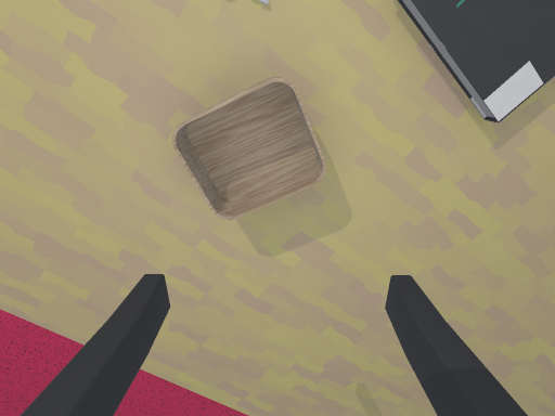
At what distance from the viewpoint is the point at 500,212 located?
28.7 centimetres

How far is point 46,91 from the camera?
0.230 meters

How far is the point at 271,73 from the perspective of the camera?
23.0 centimetres

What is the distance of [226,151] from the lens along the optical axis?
9.87 inches

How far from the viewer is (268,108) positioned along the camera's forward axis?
238 millimetres

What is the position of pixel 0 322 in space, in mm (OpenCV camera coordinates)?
(-1048, 433, 1153)

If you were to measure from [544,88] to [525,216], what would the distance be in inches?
4.55

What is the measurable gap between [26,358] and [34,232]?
1.373 m

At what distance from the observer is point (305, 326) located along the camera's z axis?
0.337 meters

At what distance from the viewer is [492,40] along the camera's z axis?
0.692 feet

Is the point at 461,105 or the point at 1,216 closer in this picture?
the point at 461,105

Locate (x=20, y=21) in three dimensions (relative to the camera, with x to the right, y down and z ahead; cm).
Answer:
(-17.8, -13.0, 21.1)

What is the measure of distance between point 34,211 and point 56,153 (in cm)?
6.3

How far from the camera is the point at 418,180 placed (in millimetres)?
271

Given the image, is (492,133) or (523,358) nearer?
(492,133)

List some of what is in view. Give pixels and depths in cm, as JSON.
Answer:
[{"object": "tray", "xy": [250, 148], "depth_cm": 25.1}]

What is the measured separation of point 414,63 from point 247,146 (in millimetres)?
143

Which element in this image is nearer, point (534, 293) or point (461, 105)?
point (461, 105)
